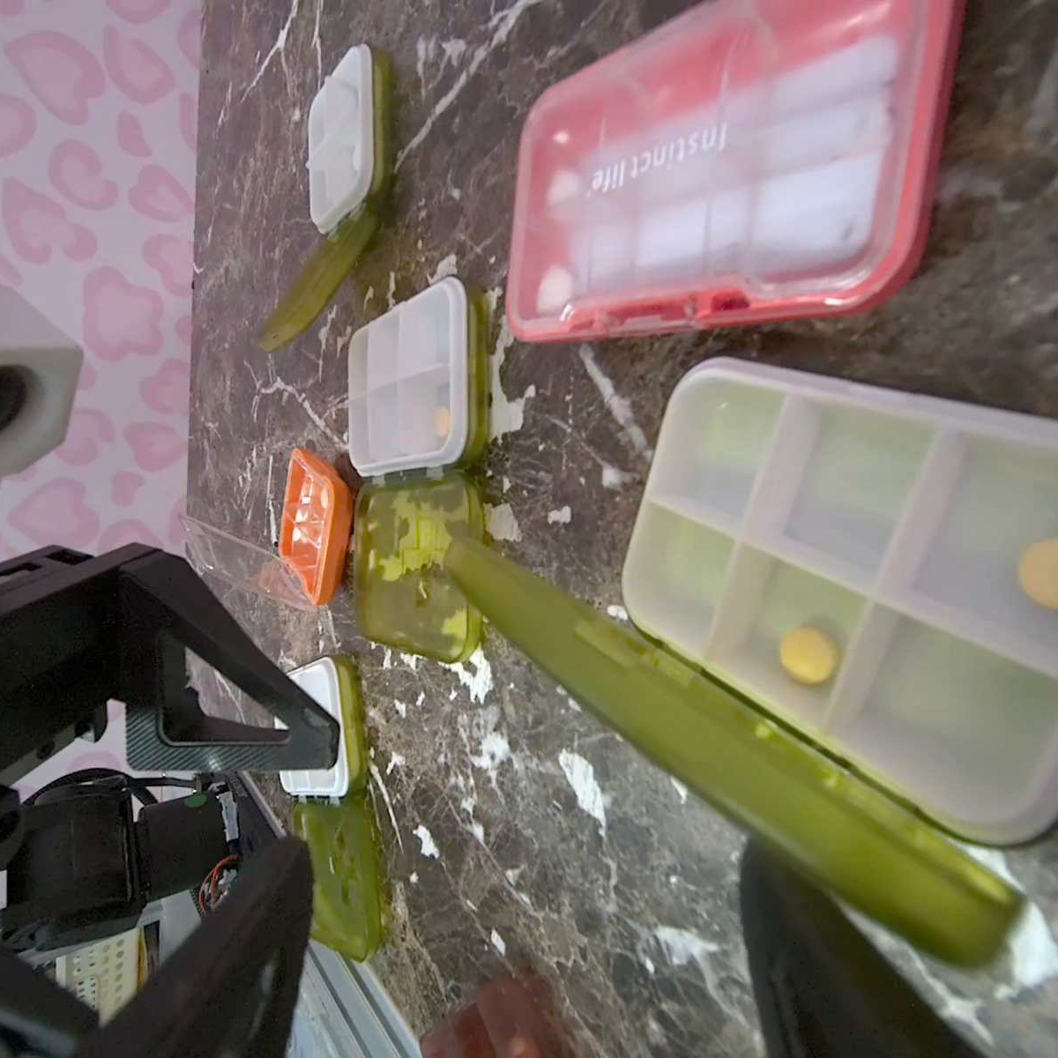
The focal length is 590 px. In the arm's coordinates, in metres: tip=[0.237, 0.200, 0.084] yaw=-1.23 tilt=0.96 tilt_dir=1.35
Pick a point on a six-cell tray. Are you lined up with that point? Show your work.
Six-cell tray: at (913, 586)
Where the gripper would land, going straight down: (769, 753)
Gap right in the image ≈ 0.034 m
Gap up in the image ≈ 0.042 m
Image right, in the arm's axes = (cos(yaw), sin(yaw)) = (cos(-1.23), sin(-1.23)) = (0.334, -0.942)
Image up, in the arm's axes = (-sin(yaw), cos(yaw)) = (0.942, 0.334)
Move = gap right × image right + gap up × image up = 0.034 × (0.334, -0.942) + 0.042 × (0.942, 0.334) = (0.051, -0.018) m
New position = tip + move = (0.237, 0.200) + (0.051, -0.018) = (0.288, 0.182) m
Distance to move = √(0.051² + (-0.018)²) = 0.054 m
Lined up (within 0.02 m)? 0.054 ≥ 0.02, so no
